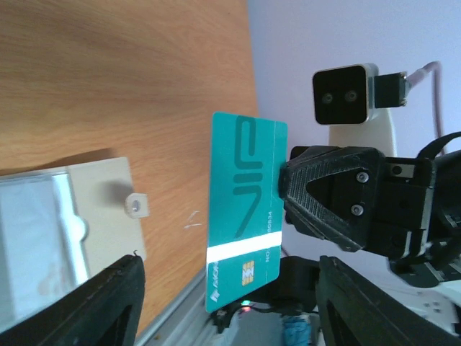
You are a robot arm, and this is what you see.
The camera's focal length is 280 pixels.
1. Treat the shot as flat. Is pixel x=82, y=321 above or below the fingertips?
Below
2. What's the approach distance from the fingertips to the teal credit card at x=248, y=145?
Around 5 centimetres
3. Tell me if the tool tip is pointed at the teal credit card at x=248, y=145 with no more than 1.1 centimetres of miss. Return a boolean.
False
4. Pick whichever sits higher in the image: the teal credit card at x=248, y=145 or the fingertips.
The teal credit card at x=248, y=145
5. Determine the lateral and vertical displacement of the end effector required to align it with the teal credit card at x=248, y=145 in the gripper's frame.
Right: 1 centimetre, up: 3 centimetres
